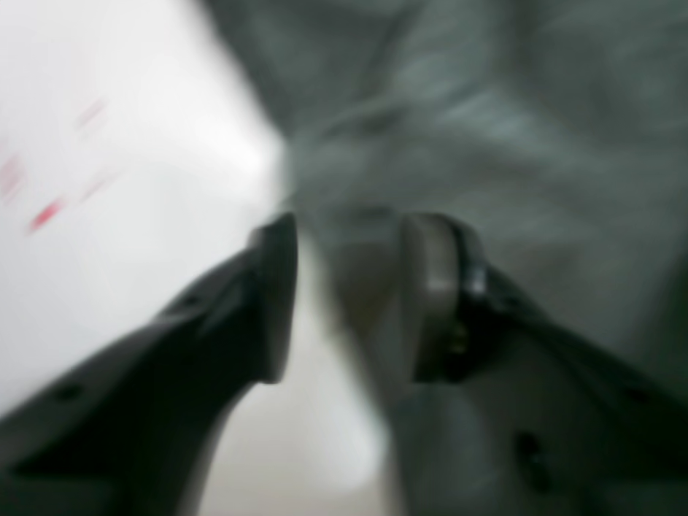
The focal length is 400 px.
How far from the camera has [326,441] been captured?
16.3 centimetres

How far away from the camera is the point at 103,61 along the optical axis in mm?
216

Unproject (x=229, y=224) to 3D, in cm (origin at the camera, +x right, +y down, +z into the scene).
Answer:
(-5.1, -1.5, 18.1)

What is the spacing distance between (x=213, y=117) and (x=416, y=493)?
18.0 centimetres

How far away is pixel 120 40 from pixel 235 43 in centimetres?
7.7

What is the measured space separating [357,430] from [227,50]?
0.174 meters

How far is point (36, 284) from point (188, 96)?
0.154m

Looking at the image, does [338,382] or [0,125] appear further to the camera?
[0,125]

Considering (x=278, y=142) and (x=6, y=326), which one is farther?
(x=6, y=326)

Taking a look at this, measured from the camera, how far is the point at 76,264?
227 millimetres

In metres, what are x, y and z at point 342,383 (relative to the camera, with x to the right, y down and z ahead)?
(0.000, 0.051, 0.161)

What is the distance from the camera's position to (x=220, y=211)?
0.183m

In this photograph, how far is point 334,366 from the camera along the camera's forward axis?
0.162 m

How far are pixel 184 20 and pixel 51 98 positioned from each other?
10.5 centimetres

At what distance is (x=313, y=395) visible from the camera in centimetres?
16.6

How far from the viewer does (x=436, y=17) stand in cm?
15.0

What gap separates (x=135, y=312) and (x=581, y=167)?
21.4cm

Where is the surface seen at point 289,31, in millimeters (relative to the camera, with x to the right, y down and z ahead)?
(-23, -96, 171)

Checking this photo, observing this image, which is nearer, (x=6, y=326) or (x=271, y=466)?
(x=271, y=466)

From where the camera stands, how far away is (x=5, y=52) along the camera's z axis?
256mm

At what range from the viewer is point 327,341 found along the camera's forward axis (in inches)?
6.39
